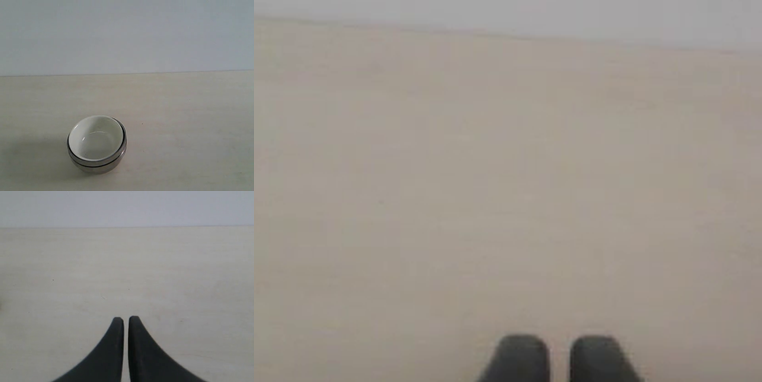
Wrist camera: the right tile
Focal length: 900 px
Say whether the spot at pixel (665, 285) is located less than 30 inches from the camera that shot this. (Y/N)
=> Y.
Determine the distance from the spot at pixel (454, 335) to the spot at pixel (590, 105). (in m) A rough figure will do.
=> Approximately 0.24 metres.
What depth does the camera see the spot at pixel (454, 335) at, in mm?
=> Approximately 402 millimetres.
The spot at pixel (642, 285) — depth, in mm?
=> Approximately 439 millimetres.
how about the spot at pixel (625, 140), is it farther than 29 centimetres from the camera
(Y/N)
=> Y.
